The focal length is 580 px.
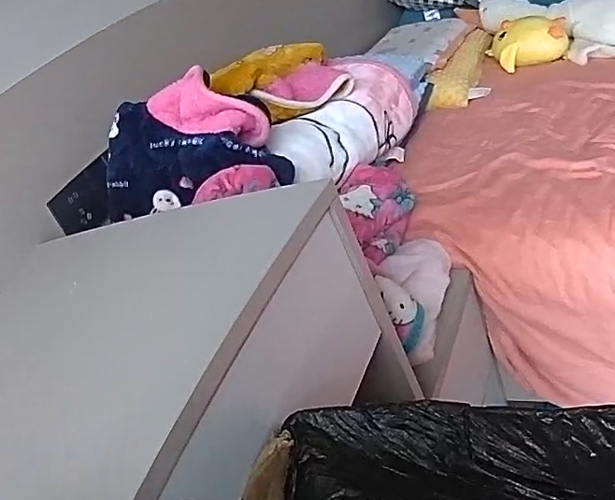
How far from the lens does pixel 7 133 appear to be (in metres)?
0.743

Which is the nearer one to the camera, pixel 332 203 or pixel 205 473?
pixel 205 473

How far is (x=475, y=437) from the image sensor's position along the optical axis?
0.348m

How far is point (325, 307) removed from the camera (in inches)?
19.45

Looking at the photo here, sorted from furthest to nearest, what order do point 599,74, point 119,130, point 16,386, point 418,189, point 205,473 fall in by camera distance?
1. point 599,74
2. point 418,189
3. point 119,130
4. point 16,386
5. point 205,473

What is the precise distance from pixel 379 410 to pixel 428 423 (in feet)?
0.118

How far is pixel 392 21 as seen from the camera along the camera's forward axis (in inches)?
74.97

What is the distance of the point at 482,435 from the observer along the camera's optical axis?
1.129 feet

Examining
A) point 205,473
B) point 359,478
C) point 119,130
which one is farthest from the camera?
point 119,130

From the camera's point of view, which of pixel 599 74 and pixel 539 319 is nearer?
pixel 539 319

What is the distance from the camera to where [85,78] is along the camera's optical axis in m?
0.863

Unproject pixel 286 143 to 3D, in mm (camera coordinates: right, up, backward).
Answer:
(-35, 162, -863)

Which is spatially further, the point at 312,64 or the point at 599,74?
the point at 599,74

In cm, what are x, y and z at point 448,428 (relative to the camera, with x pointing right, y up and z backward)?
(9.2, -11.8, -35.9)

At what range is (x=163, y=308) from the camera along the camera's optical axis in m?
0.451

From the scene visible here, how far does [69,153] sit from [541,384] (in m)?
0.866

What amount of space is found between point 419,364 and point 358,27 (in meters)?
1.288

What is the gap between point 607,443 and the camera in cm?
29.8

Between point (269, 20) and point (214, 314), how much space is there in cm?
107.3

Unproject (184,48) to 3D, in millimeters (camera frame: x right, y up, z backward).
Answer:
(-251, 397, -1062)

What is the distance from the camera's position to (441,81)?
1340 mm

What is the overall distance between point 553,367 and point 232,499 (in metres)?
0.685

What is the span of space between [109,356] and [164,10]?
0.806 metres
